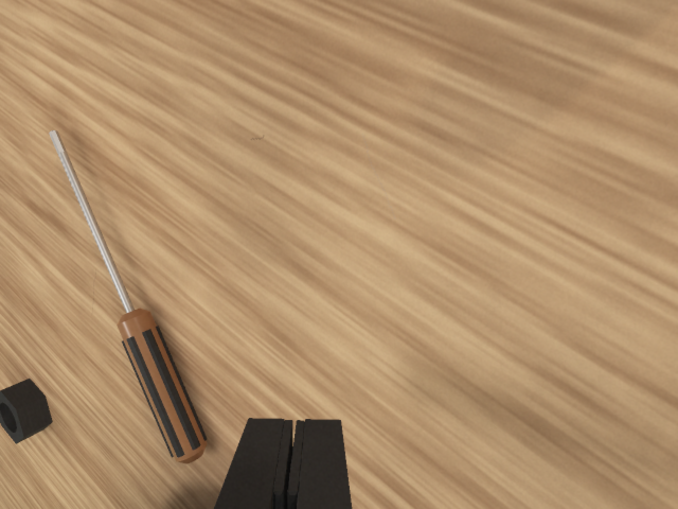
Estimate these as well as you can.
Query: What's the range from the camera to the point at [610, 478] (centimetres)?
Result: About 11.5 cm.
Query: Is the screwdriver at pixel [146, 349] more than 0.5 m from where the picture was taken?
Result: no
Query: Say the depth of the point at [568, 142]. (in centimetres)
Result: Around 10.3 cm.
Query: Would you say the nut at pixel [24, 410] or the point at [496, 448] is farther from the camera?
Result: It's the nut at pixel [24, 410].
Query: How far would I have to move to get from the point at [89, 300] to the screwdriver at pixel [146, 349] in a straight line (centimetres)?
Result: My estimate is 6.2 cm.
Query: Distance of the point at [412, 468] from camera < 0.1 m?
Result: no
